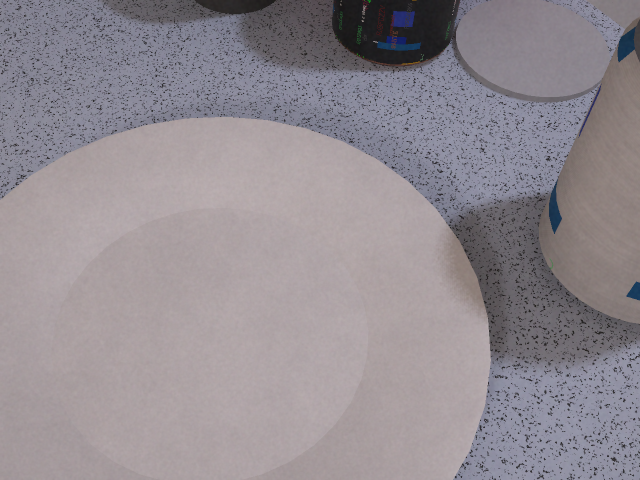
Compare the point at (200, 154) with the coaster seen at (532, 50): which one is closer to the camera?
The point at (200, 154).

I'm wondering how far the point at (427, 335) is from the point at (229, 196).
12.1 cm.

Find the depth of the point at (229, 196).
37.5 cm.

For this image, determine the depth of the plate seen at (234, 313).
33.7 cm.

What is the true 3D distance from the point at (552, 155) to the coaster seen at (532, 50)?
8.2 cm.

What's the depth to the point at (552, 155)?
40.9 cm.

